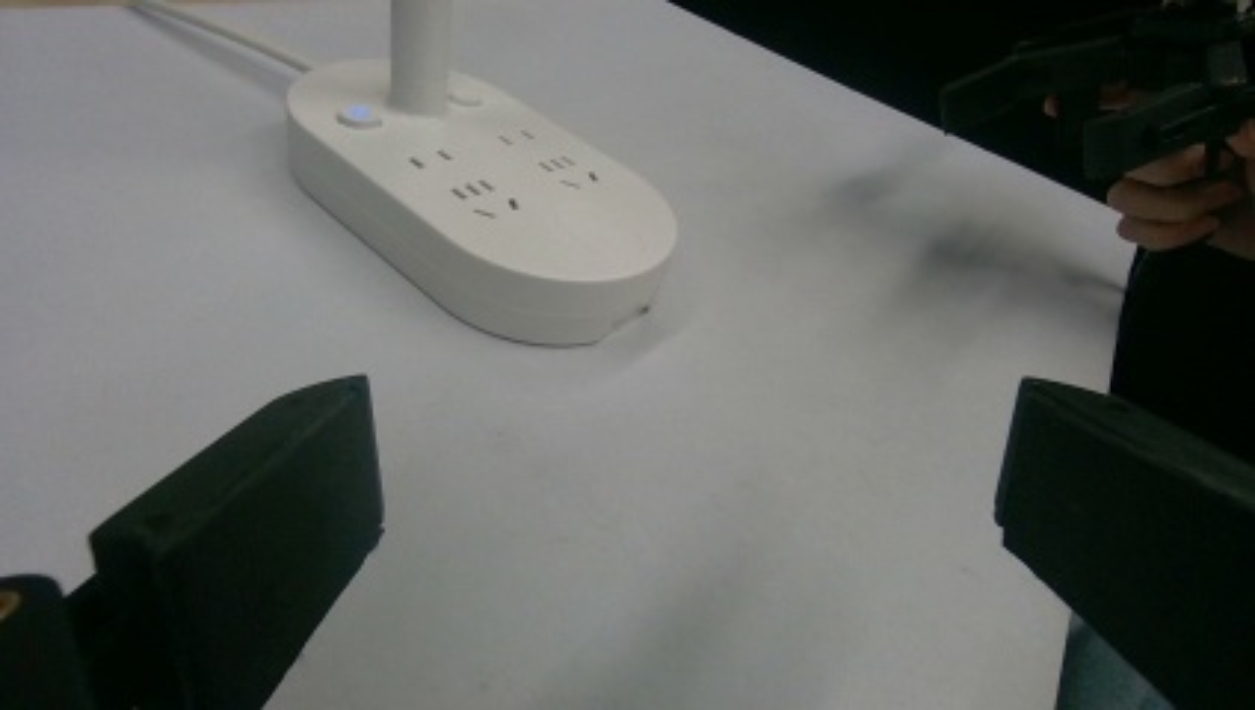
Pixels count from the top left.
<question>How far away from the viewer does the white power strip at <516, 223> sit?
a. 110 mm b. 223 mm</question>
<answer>b. 223 mm</answer>
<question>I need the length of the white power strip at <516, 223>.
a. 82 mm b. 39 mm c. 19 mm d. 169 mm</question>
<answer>d. 169 mm</answer>
